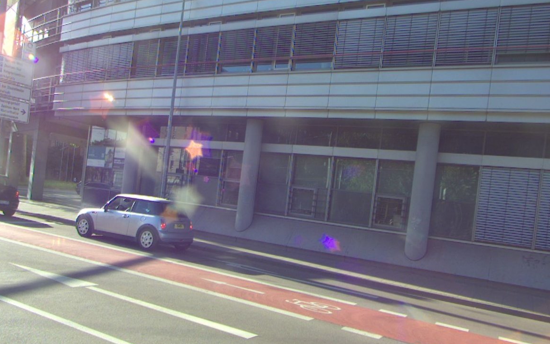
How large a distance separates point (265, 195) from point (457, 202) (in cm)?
650

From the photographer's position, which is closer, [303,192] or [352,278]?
[352,278]

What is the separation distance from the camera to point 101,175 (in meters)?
23.3

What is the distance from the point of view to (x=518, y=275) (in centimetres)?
1290

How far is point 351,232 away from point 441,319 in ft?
22.5

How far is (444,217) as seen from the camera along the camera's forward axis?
47.8ft

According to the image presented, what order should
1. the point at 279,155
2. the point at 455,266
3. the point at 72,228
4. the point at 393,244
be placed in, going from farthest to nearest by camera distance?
the point at 279,155 → the point at 72,228 → the point at 393,244 → the point at 455,266

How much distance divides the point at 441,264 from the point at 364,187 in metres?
3.54

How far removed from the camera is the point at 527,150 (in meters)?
13.9

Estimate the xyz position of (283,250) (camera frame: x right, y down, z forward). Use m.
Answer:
(0.28, 2.52, 15.68)

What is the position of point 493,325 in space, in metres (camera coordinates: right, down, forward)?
(4.02, 2.73, 8.80)

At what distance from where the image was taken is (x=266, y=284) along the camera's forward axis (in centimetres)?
958

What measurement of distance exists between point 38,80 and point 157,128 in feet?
37.2

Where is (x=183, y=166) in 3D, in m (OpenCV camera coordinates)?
(-4.13, -0.26, 20.84)

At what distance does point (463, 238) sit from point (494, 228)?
867mm

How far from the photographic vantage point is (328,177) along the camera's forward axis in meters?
16.5

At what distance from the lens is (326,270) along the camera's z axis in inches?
497

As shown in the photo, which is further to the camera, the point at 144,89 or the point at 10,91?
the point at 10,91

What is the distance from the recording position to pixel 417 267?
45.4 ft

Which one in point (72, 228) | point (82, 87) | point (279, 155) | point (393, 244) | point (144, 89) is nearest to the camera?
point (393, 244)

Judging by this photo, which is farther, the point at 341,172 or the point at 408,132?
the point at 341,172

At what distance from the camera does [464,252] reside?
13.8 m

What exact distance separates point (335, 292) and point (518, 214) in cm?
674
